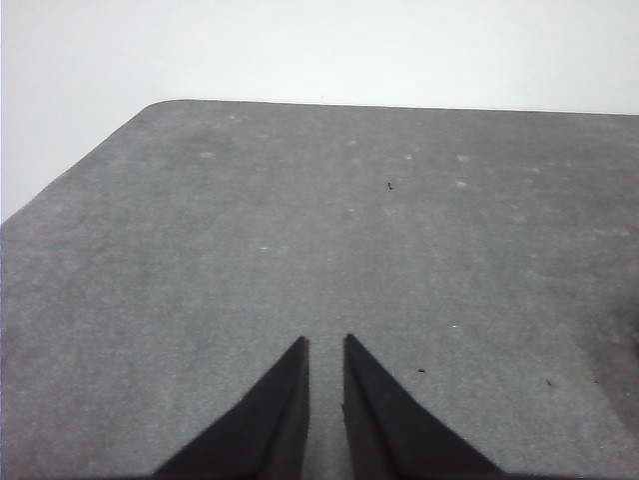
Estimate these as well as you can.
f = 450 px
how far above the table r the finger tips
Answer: approx. 0.117 m
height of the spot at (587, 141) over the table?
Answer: approx. 0.000 m
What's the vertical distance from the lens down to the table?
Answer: approx. 0.209 m
